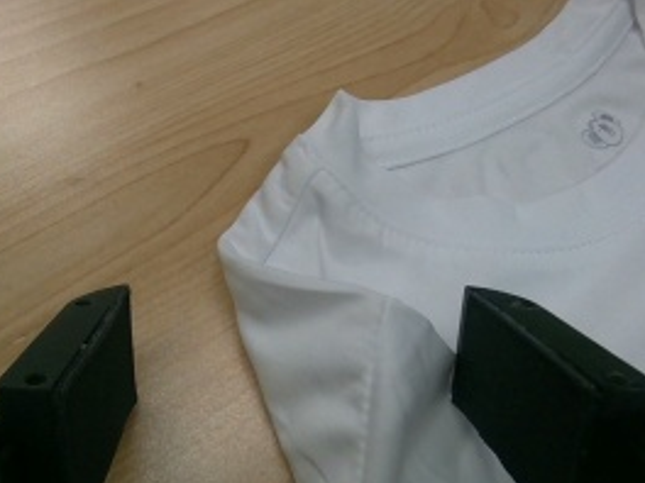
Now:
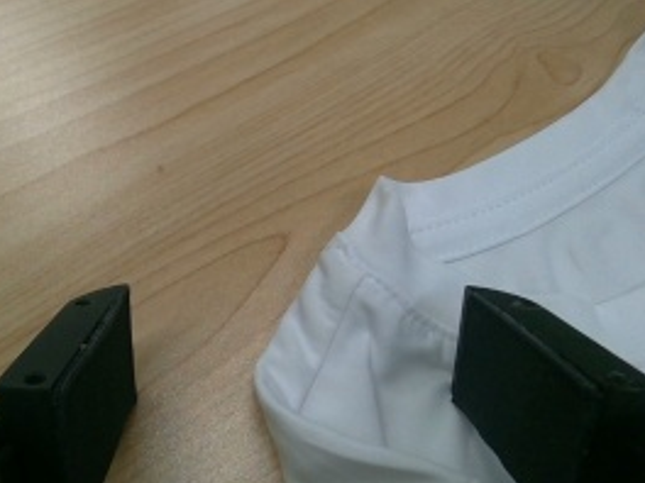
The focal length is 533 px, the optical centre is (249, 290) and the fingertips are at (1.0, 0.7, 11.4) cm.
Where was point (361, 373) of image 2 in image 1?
[312, 252]
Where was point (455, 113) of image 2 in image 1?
[405, 47]
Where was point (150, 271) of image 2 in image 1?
[126, 166]
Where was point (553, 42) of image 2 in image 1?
out of view
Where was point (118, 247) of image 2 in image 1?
[98, 146]
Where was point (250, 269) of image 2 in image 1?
[215, 165]
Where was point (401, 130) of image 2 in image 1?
[355, 59]
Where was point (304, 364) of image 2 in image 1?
[262, 240]
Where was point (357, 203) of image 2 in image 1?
[315, 114]
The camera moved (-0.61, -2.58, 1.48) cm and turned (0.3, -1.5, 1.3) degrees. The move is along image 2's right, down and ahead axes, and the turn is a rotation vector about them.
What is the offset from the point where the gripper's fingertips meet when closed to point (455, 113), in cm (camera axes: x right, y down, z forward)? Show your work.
Same point in image 1: (405, 47)
Lens distortion: small
With the camera's turn undone = (405, 47) rotated by (-0.3, 1.5, -1.3) degrees = (414, 45)
Disparity in y = 45 − 113 = -68 px
Pixels from centre = 45 − 290 = -245 px
Depth = (focal length × move down − pixels from centre × move ahead) ÷ disparity = (533 × (-2.58) − (-245) × 1.48) ÷ (-68) = (-1375.14 − (-362.6)) ÷ (-68) = -1012.54 ÷ (-68) = 14.9 cm
Right of the camera = (x − centre x) × depth ÷ focal length = (455 − 249) × 14.9 ÷ 533 = 5.8 cm
Down from the camera = (y − centre y) × depth ÷ focal length = (113 − 290) × 14.9 ÷ 533 = -4.9 cm
From the fingertips = (right, down, depth) − fingertips = (5.8, -4.9, 14.9) − (1.0, 0.7, 11.4) = (4.8, -5.6, 3.5) cm
If I closed now, would that point be between the fingertips? no
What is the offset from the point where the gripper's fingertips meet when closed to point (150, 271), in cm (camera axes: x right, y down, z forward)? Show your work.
Same point in image 1: (126, 166)
Lens distortion: small
With the camera's turn undone = (126, 166) rotated by (-0.3, 1.5, -1.3) degrees = (138, 172)
Disparity in y = 172 − 271 = -99 px
Pixels from centre = 172 − 290 = -118 px
Depth = (focal length × move down − pixels from centre × move ahead) ÷ disparity = (533 × (-2.58) − (-118) × 1.48) ÷ (-99) = (-1375.14 − (-174.64)) ÷ (-99) = -1200.5 ÷ (-99) = 12.1 cm
Right of the camera = (x − centre x) × depth ÷ focal length = (150 − 249) × 12.1 ÷ 533 = -2.2 cm
Down from the camera = (y − centre y) × depth ÷ focal length = (271 − 290) × 12.1 ÷ 533 = -0.4 cm
From the fingertips = (right, down, depth) − fingertips = (-2.2, -0.4, 12.1) − (1.0, 0.7, 11.4) = (-3.2, -1.1, 0.7) cm
If I closed now, would that point be between the fingertips? maybe
